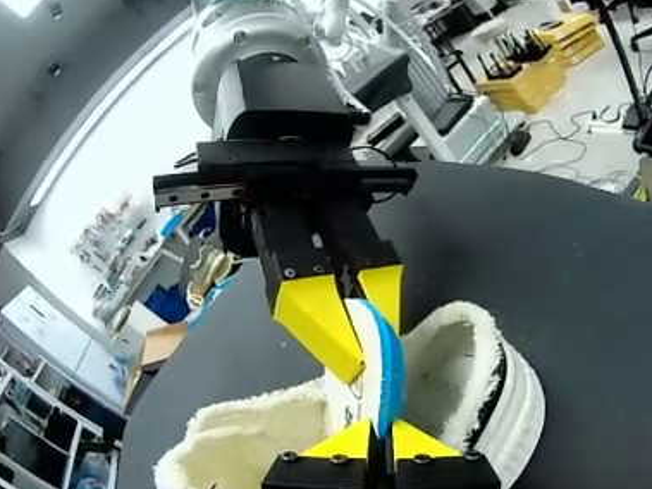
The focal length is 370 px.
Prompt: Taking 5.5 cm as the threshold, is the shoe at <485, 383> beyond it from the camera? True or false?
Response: True.

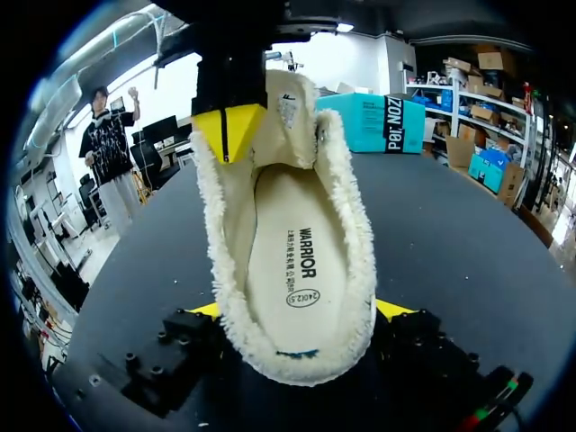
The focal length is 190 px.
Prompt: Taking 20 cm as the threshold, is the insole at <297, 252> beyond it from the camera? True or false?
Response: False.

